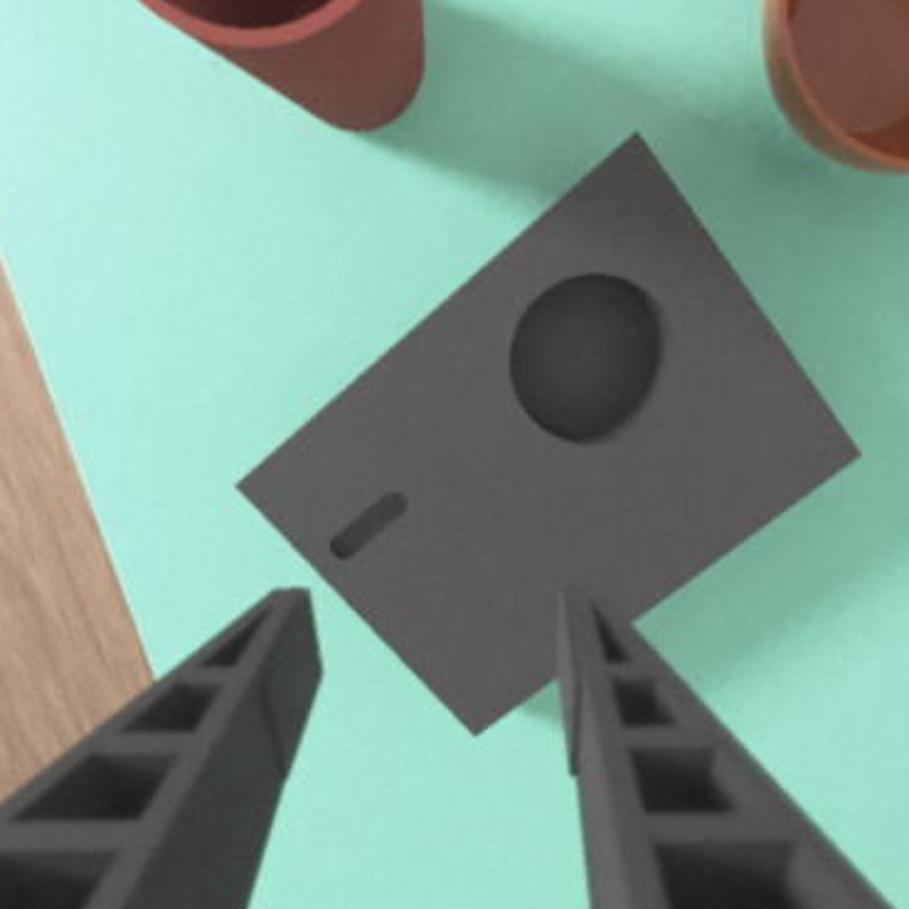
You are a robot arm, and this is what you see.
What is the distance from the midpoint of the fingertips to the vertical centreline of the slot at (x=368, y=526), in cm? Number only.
4
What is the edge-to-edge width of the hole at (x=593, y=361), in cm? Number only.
5
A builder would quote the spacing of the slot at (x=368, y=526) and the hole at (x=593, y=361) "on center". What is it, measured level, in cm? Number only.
9
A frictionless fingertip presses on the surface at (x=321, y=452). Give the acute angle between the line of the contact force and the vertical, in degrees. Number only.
0
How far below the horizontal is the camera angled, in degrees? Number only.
79
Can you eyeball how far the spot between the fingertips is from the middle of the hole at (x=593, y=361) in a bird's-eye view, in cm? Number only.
5
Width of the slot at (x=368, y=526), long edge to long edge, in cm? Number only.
1
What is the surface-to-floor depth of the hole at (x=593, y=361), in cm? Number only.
3
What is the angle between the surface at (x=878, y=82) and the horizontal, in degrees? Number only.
0
